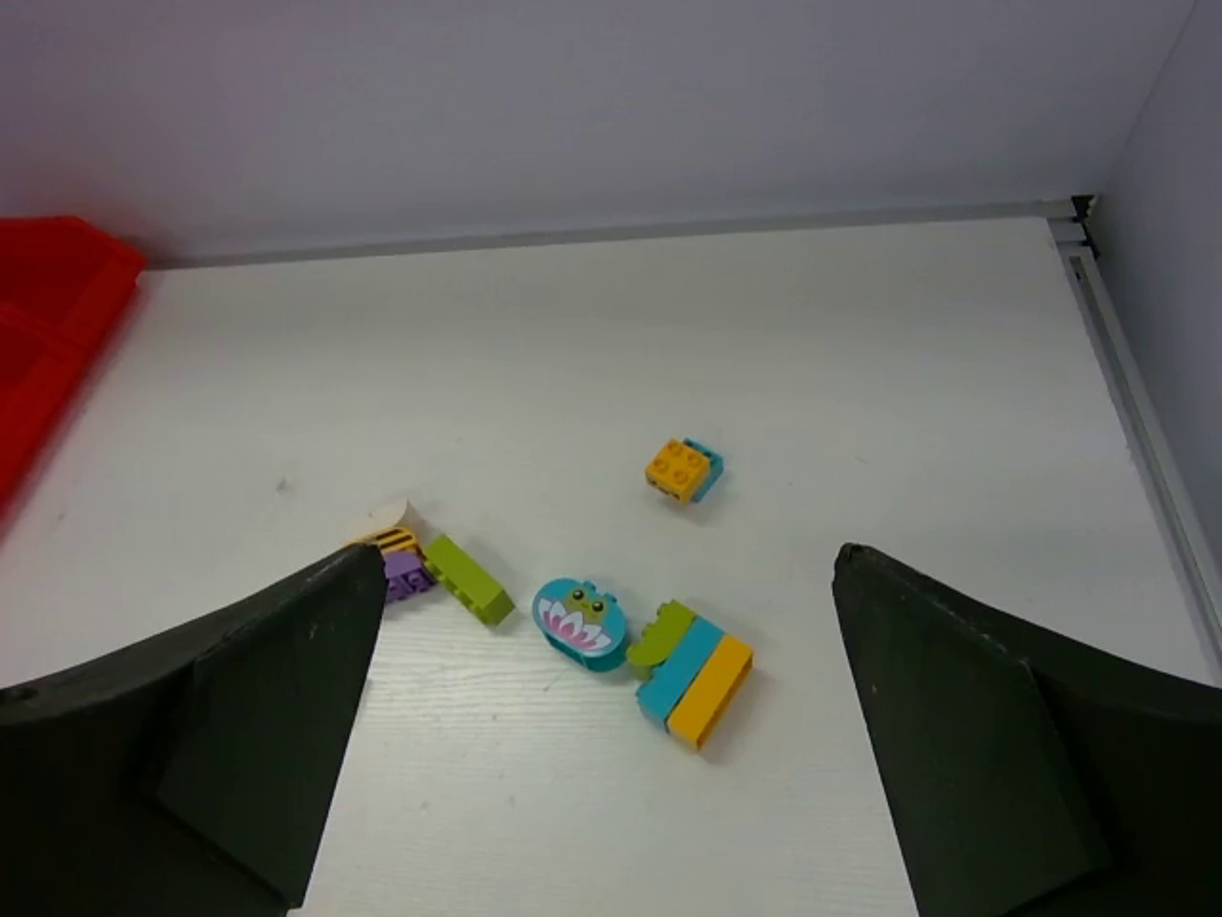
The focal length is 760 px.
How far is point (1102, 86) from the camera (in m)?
0.555
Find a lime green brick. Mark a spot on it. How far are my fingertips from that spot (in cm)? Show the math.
Where the fingertips would meet: pixel (604, 561), depth ≈ 14.9 cm
Lime green brick: pixel (447, 562), depth ≈ 49.6 cm
Forward = object depth - fingertip depth = 49.6 - 14.9 = 34.7 cm
Right of the fingertips ≈ -10.3 cm
Down from the fingertips ≈ 5.0 cm
Straight-line distance = √(forward² + right² + down²) = √(34.7² + (-10.3)² + 5.0²) = 36.5 cm
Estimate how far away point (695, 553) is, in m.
0.506
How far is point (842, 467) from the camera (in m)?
0.525
